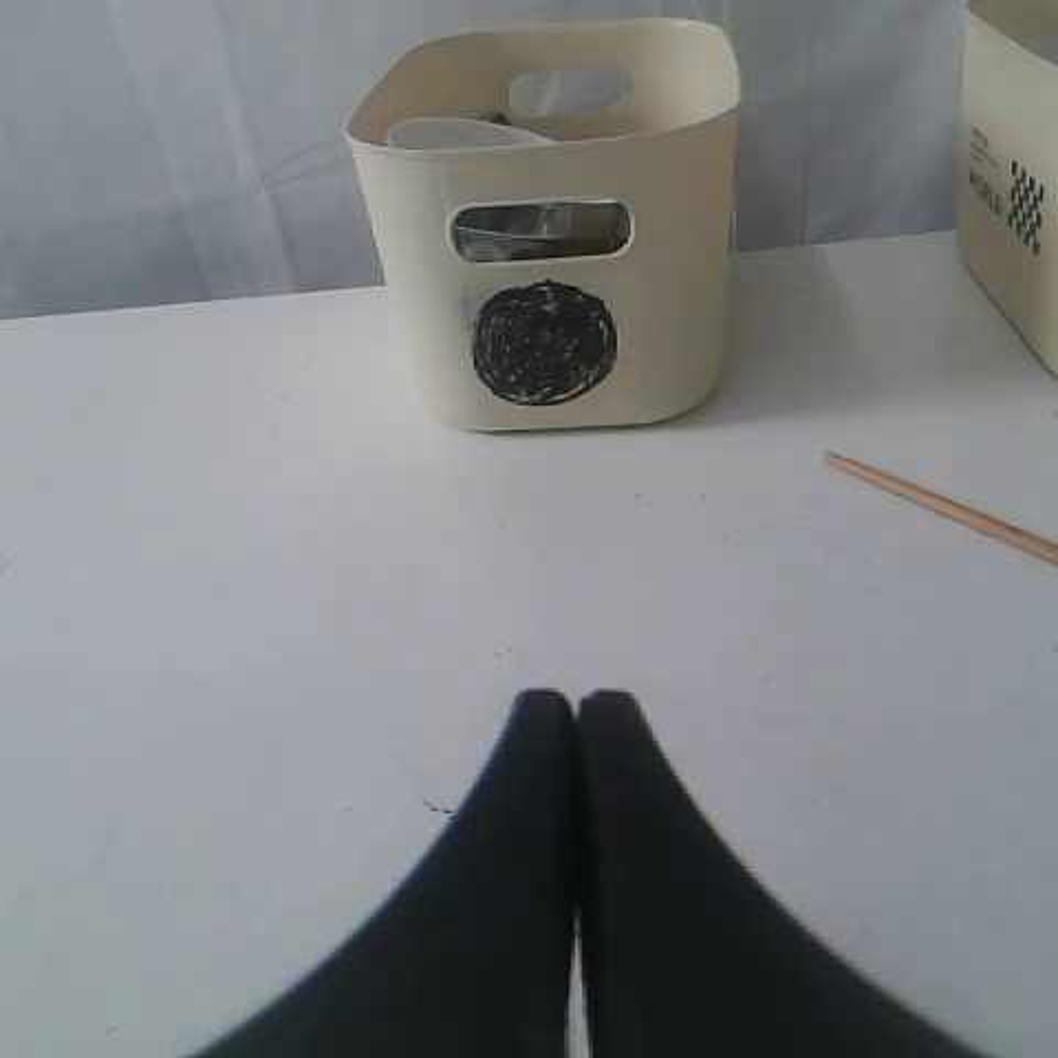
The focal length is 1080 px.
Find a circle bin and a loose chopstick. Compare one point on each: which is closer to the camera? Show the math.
Circle bin: at (554, 221), depth ≈ 46.8 cm
Loose chopstick: at (1050, 554), depth ≈ 41.6 cm
Comparison: 41.6 < 46.8
Answer: loose chopstick
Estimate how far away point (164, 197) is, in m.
0.754
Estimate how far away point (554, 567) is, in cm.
43.6
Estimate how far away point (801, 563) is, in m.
0.424
